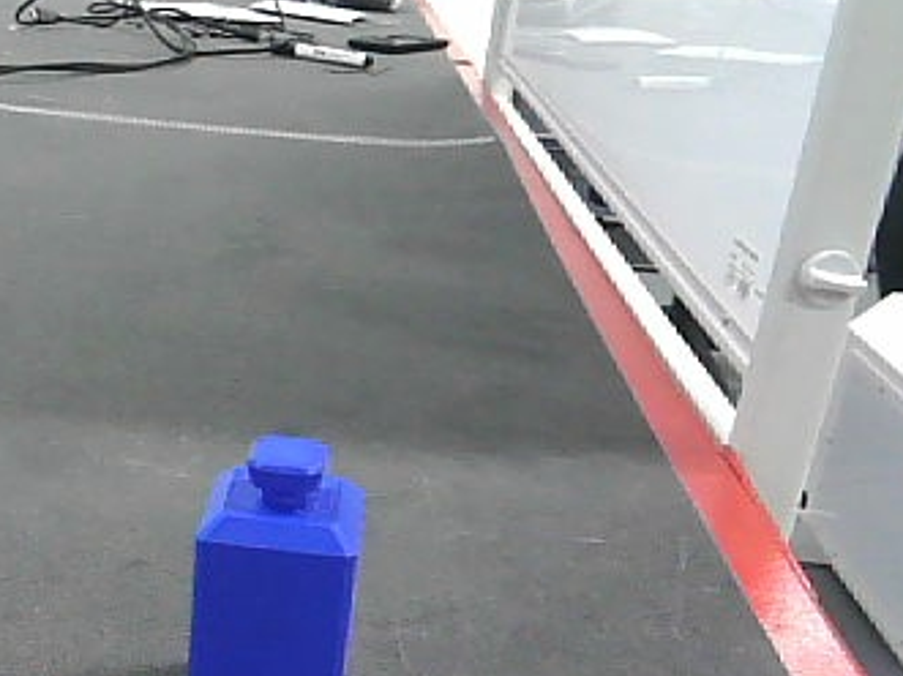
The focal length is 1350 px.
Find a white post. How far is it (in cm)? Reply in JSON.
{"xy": [830, 194], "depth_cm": 59.1}
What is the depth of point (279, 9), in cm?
210.6
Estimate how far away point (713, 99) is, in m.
0.793
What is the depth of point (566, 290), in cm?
86.7
